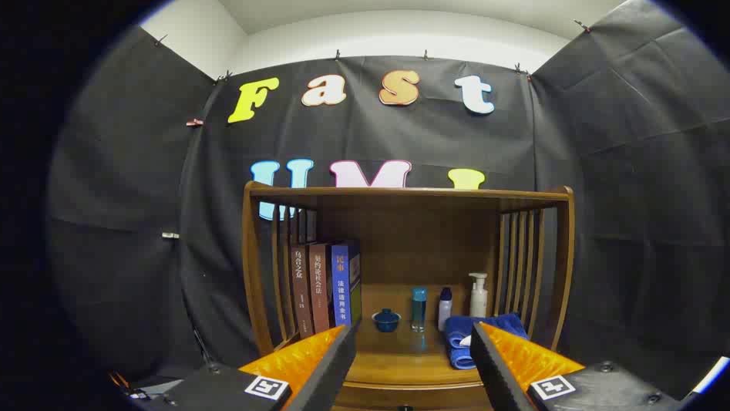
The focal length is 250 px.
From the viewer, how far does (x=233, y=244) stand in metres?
1.040

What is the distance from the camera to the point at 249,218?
38.7cm

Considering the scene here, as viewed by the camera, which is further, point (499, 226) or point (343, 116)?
point (343, 116)

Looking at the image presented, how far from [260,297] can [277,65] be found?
1377 mm

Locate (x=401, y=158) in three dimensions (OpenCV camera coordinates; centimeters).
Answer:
(14.1, -22.0, 100.2)

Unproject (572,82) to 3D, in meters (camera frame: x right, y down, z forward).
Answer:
(0.863, -0.675, 0.706)

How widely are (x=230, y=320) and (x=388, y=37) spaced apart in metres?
1.932

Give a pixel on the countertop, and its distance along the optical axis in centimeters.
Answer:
(402, 358), 42.2 centimeters

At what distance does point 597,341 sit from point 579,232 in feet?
1.685

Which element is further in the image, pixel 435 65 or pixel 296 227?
pixel 435 65

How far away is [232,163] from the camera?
109.6 cm

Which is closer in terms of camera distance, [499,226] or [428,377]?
[428,377]

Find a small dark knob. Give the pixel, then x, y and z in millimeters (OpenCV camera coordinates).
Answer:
(405, 409), at (45, 414, 302)

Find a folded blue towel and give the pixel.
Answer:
(467, 338)

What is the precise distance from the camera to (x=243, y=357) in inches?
40.19

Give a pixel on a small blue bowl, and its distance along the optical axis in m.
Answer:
(386, 319), 0.556 m

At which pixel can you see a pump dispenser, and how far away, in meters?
(478, 294), 0.543 meters

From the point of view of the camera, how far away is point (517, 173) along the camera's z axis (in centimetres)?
92.7

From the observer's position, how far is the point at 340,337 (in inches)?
4.74

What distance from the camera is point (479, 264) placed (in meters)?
0.633

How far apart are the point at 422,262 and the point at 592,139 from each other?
858 mm

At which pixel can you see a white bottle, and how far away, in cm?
(445, 308), 54.6 cm

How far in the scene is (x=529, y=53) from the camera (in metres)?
1.027
